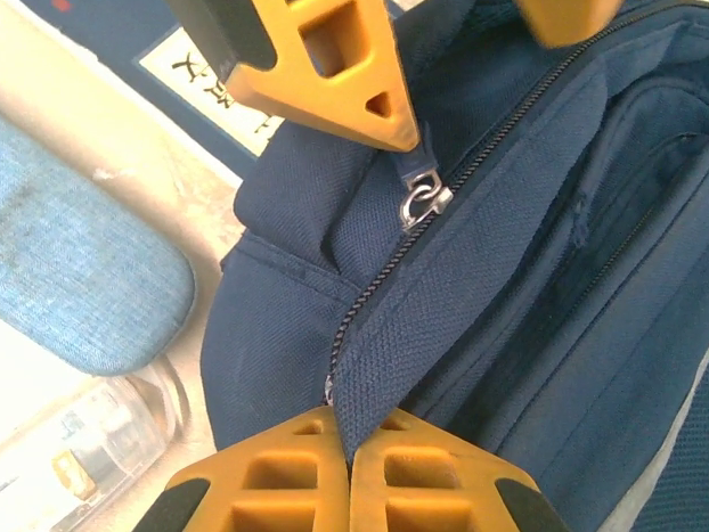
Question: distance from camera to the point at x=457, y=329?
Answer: ~8.5 cm

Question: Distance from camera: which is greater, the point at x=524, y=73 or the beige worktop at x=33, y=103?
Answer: the beige worktop at x=33, y=103

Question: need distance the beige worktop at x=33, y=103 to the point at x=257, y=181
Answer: ~15.3 cm

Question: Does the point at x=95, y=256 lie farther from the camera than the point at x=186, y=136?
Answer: no

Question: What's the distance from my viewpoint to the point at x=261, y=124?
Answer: ~20.4 cm

